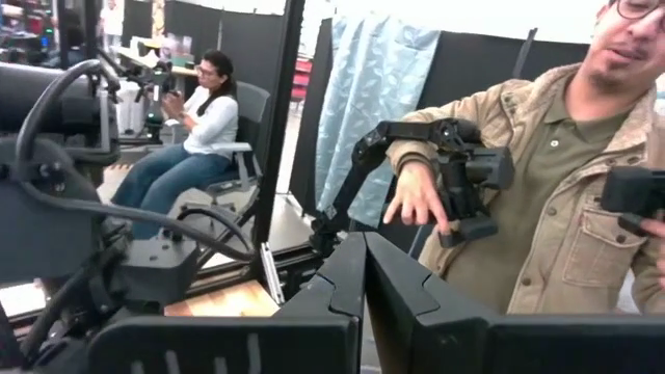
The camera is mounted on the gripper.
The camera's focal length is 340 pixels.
distant one of pixel <95, 311>, pixel <336, 26>: pixel <336, 26>
lens-to-pixel <428, 80> distance: 2.1m
pixel <457, 79> / pixel <352, 265> distance: 2.2m
measured distance pixel <428, 80> to pixel <95, 311>: 2.2m
